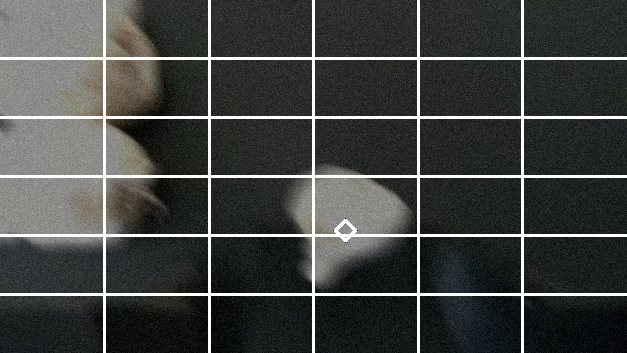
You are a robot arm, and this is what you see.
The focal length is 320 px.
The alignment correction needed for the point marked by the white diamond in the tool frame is 0.1 inches left and 0.4 inches up.
